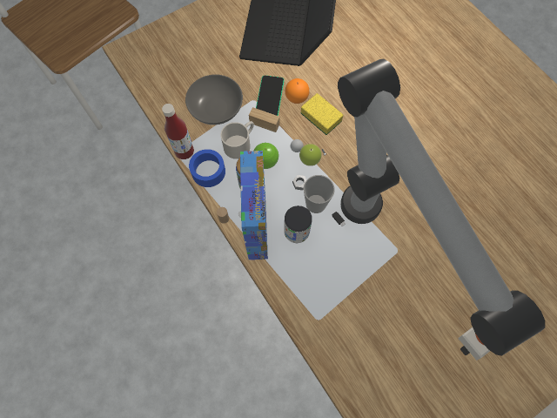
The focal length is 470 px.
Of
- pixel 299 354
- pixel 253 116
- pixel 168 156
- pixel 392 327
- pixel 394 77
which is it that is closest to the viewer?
pixel 394 77

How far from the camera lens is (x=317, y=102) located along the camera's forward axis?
4.801ft

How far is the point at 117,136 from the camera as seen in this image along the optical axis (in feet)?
7.510

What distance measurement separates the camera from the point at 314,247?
1.331m

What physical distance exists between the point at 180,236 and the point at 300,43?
99.9 centimetres

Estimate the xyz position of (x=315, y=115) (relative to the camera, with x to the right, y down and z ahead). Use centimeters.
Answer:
(11.4, -28.8, 144.6)

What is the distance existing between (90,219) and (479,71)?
1.703 metres

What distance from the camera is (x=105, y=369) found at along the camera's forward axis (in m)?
1.898

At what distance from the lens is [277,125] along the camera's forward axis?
1.446 m

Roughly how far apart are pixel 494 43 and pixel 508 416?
1.168 meters

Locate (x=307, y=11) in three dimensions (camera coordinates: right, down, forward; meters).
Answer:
(0.101, -0.682, 1.626)

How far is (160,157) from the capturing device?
2.248m

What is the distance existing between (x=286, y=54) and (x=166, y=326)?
1.186m

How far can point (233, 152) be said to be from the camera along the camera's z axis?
139.7 centimetres

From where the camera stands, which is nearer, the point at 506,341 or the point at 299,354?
the point at 506,341

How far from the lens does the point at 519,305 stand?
896mm

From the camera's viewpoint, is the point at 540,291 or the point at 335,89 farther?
the point at 335,89
